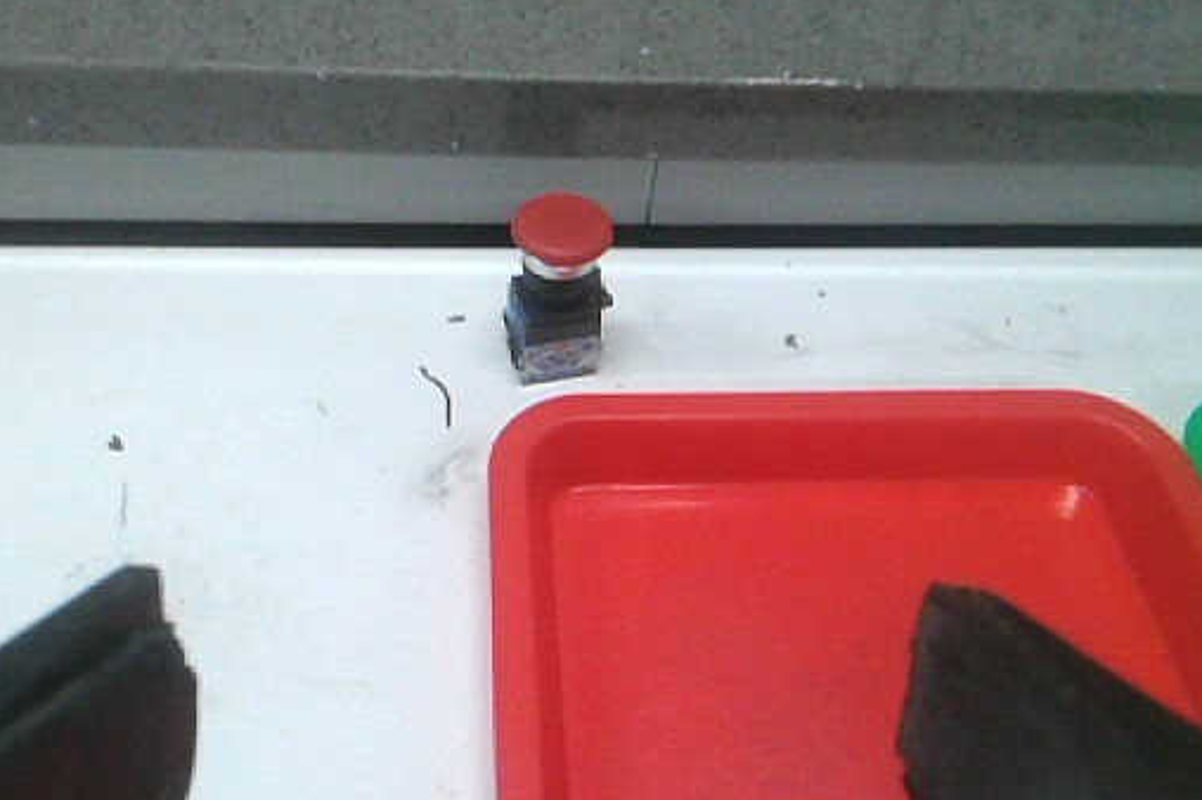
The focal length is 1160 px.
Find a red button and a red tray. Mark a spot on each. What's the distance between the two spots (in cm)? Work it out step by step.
Red button: at (566, 230), depth ≈ 43.2 cm
Red tray: at (718, 562), depth ≈ 42.4 cm
Difference across the image ≈ 13.4 cm
Depth difference = 43.2 − 42.4 = 0.8 cm
Straight-line distance = √(difference across the image² + depth difference²) = √(13.4² + 0.8²) = 13.4 cm
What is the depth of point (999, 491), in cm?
45.3
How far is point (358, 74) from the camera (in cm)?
45.5
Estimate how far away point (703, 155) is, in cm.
49.6
